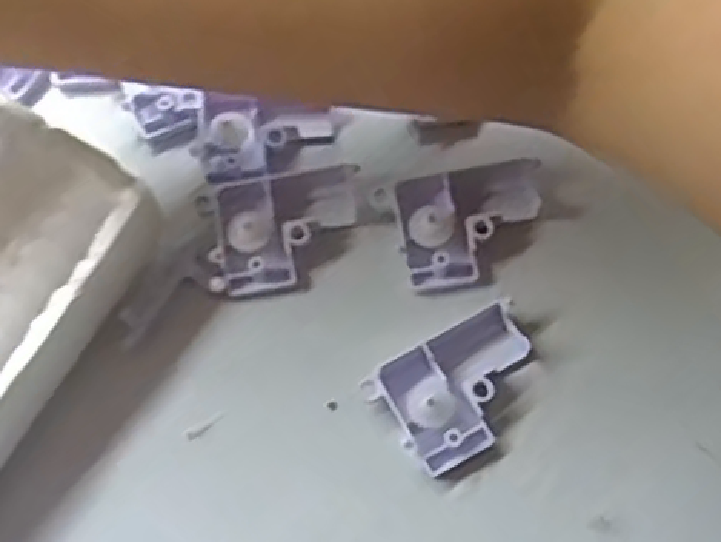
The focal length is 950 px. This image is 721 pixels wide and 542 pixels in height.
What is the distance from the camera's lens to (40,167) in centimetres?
29.8

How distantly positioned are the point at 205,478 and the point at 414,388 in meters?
0.07

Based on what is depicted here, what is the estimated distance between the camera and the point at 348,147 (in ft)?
1.05

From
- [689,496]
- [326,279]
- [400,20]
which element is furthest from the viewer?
[326,279]

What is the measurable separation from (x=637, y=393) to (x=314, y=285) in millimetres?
104

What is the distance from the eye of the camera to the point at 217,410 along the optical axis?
0.958 ft

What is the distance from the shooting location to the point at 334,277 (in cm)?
30.7

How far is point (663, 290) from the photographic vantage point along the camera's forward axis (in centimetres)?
29.6

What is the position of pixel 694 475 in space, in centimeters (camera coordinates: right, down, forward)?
(9.7, 5.9, 28.0)

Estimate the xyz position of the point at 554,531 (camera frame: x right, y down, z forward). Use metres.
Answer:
(0.055, 0.075, 0.275)

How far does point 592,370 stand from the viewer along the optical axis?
0.956 ft

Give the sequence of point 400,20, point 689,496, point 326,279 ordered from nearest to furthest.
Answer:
point 400,20, point 689,496, point 326,279

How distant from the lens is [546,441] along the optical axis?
28.4 centimetres

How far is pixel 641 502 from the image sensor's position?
27.8 centimetres

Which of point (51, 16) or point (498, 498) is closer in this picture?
point (51, 16)

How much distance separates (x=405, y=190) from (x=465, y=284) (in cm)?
3.5

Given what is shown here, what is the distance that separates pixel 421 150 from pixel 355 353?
73 mm

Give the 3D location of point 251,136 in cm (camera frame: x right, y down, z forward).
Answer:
(-3.7, -4.5, 31.9)

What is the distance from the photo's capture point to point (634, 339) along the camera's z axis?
0.29 metres

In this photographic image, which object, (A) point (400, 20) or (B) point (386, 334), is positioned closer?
(A) point (400, 20)

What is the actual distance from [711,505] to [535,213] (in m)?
0.10

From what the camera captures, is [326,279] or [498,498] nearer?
[498,498]

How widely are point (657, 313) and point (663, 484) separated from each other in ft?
0.17
